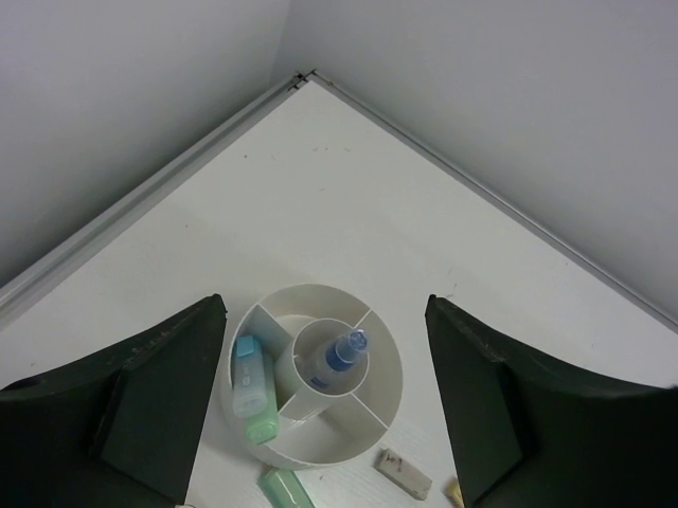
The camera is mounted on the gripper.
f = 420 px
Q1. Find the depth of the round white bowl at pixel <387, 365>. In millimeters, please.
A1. approximately 367 mm

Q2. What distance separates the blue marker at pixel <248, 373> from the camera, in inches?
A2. approximately 12.1 in

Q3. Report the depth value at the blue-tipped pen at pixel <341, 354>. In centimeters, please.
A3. approximately 29.6 cm

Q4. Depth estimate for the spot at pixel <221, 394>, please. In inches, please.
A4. approximately 14.0 in

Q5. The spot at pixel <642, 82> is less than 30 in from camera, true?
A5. yes

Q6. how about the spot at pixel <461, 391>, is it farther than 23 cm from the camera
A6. no

